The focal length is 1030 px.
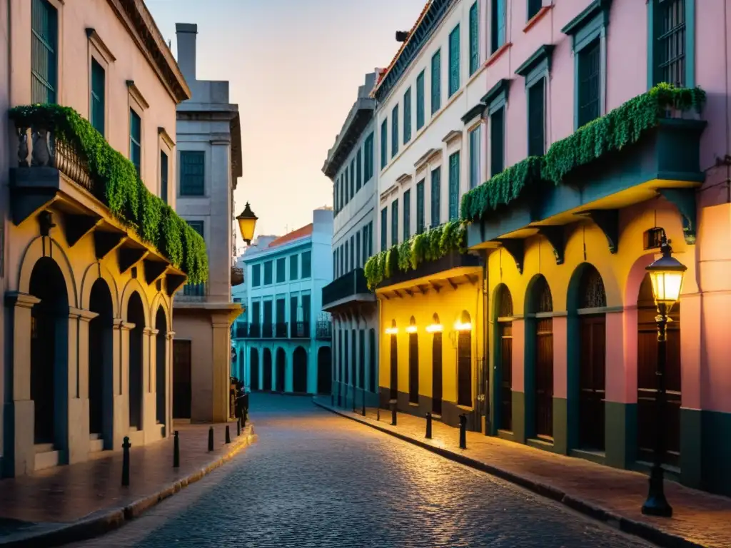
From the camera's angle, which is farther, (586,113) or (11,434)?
(586,113)

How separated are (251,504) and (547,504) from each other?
12.0ft

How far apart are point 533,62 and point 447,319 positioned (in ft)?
31.9

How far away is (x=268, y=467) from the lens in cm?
1752

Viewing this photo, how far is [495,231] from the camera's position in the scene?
813 inches

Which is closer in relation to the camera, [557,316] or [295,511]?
[295,511]

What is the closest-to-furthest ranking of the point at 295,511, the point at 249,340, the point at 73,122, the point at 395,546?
the point at 395,546
the point at 295,511
the point at 73,122
the point at 249,340

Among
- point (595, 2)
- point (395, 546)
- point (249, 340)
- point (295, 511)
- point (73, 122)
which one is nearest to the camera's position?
point (395, 546)

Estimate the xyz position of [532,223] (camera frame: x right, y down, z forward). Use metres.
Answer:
(2.99, -0.90, 18.41)

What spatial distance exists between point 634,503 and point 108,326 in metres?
11.3

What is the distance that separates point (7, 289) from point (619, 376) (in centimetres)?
926

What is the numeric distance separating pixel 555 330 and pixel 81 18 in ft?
32.8

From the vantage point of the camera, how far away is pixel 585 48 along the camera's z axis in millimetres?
17594

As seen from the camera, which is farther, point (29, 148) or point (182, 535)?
point (29, 148)

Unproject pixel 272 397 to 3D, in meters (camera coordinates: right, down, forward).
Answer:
(-5.72, 7.60, 63.22)

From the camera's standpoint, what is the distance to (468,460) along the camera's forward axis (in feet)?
58.1

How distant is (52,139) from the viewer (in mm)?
14031

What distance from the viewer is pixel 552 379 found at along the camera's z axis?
65.5 feet

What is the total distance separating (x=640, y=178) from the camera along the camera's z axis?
13.8 m

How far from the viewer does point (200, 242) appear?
84.0ft

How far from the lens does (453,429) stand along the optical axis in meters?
25.6

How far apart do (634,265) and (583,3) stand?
4911 mm

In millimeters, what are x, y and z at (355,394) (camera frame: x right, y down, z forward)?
(-418, 5251, 44688)
